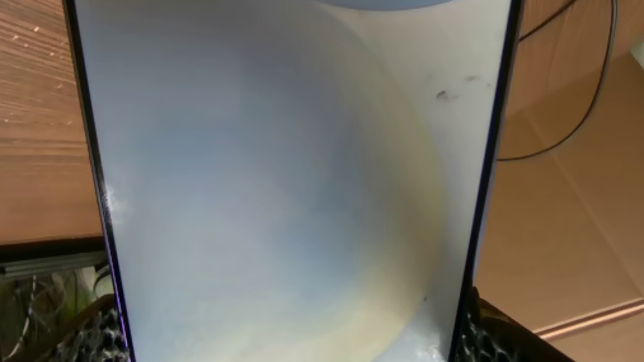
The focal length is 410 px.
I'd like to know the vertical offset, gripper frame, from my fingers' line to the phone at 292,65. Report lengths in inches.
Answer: Shift 2.2 in up to line up.
